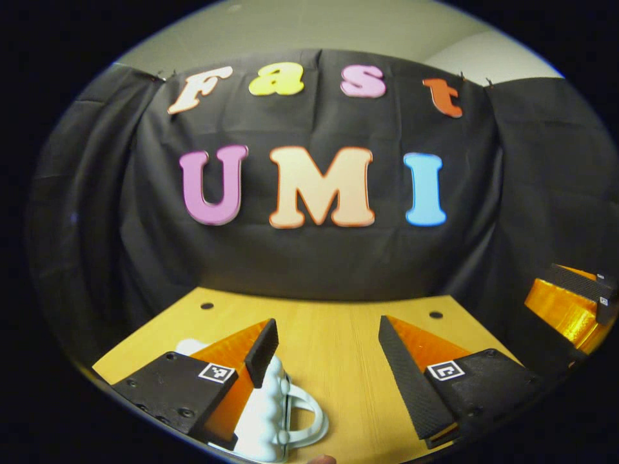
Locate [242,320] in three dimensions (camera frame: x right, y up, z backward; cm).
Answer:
(-21.1, -30.5, -55.7)

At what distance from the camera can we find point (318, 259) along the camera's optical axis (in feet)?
2.211

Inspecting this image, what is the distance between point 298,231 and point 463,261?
66.0 cm

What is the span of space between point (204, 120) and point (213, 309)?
2.573 feet

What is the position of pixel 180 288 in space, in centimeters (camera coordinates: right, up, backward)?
(-58.7, -28.0, -76.4)

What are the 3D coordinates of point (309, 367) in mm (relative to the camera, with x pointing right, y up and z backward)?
(-8, -346, -374)

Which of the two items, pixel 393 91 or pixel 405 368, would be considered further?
pixel 393 91

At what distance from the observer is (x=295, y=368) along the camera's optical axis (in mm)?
367

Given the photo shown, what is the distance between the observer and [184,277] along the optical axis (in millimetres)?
756

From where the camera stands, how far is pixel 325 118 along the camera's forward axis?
614 mm

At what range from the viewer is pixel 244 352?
0.293 ft

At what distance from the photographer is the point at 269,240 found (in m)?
0.672

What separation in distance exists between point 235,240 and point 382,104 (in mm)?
784

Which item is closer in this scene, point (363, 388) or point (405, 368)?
point (405, 368)

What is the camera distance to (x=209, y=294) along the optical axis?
2.320 ft

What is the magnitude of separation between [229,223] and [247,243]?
10.0 cm

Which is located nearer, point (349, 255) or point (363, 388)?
point (363, 388)

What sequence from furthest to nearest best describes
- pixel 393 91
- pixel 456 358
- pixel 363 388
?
pixel 393 91, pixel 363 388, pixel 456 358

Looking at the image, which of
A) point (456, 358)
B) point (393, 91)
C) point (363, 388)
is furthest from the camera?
point (393, 91)

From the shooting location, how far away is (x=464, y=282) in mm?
634

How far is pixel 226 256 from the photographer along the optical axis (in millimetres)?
706

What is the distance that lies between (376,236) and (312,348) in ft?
1.428

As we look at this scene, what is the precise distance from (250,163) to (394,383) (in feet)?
2.595
